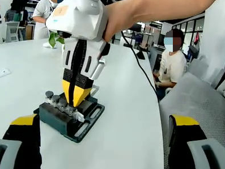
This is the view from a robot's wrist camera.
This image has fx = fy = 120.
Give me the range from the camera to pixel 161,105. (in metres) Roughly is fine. Maybe 0.42 m.
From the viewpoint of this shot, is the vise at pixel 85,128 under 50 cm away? Yep.
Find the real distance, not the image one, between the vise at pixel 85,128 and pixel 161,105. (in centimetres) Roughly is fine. Straight line: 29 cm.
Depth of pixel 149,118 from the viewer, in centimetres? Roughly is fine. Approximately 35 cm.
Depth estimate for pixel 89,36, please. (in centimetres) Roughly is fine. Estimated at 15 cm.
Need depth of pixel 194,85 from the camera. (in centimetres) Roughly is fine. Looks like 31 cm.
